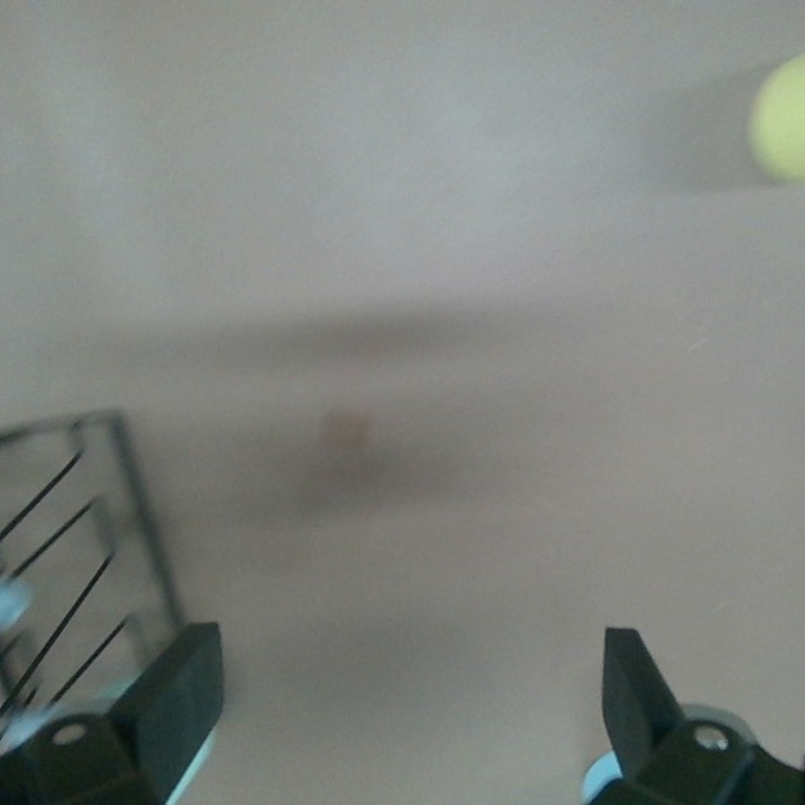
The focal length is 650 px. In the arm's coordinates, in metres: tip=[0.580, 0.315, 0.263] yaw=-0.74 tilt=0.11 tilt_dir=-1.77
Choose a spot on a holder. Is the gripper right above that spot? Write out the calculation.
Holder: pixel (39, 537)
Where the gripper would land: (417, 410)
Gap right in the picture ≈ -0.253 m
Gap up in the picture ≈ -0.082 m
Picture right, in the arm's axes = (cos(yaw), sin(yaw)) = (cos(-0.74), sin(-0.74)) = (0.738, -0.674)
Picture up, in the arm's axes = (-sin(yaw), cos(yaw)) = (0.674, 0.738)
Move = gap right · picture right + gap up · picture up = -0.253 · (0.738, -0.674) + (-0.082) · (0.674, 0.738) = (-0.242, 0.110) m
Target = tip + move = (0.580, 0.315) + (-0.242, 0.110) = (0.338, 0.425) m
Length of the move = √((-0.242)² + 0.110²) = 0.266 m
Lined up (within 0.02 m)? 0.266 ≥ 0.02, so no
